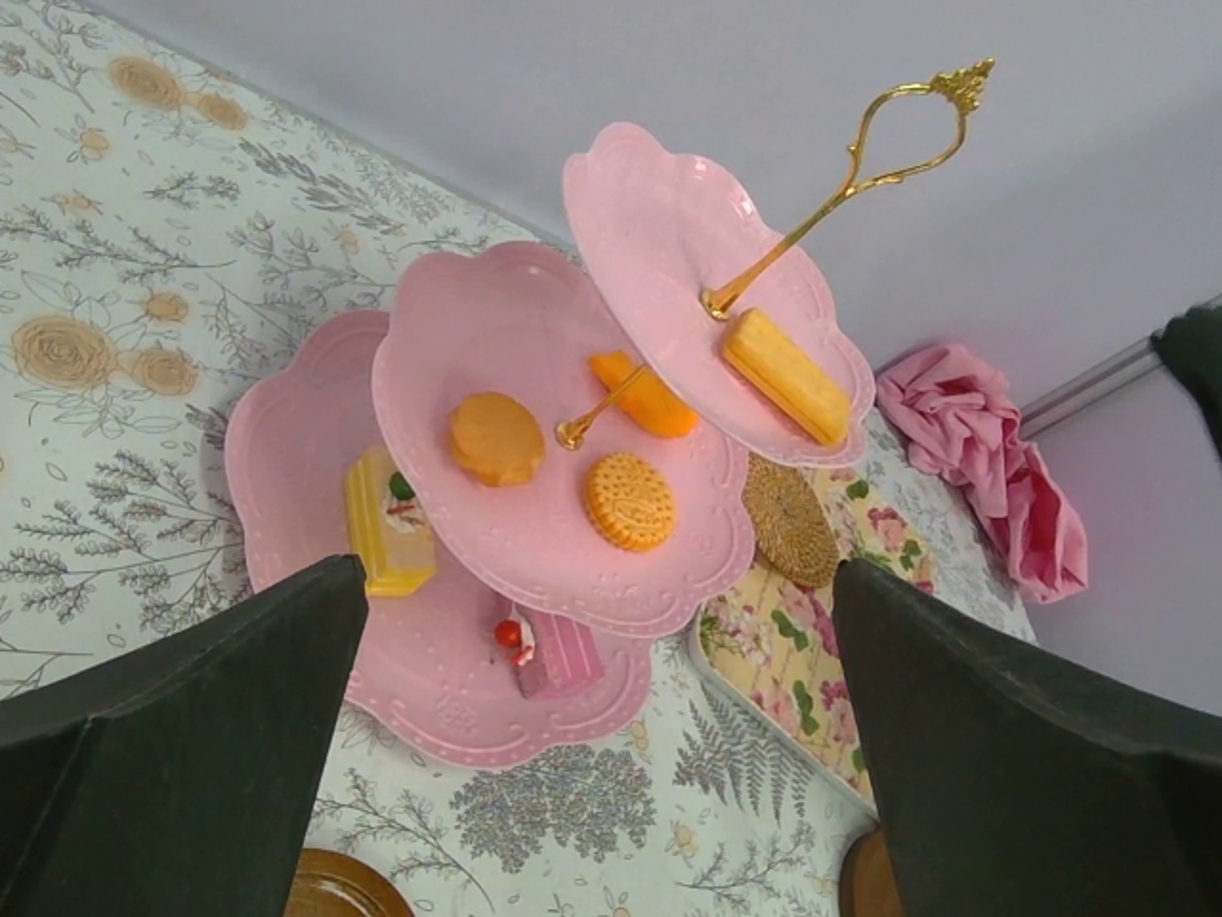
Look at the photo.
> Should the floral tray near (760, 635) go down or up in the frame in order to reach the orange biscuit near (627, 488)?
up
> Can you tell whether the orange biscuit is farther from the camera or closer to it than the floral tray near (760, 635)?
closer
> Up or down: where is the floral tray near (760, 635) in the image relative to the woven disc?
down
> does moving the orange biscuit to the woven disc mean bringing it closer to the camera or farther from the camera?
farther
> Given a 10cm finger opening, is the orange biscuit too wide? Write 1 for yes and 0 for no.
0
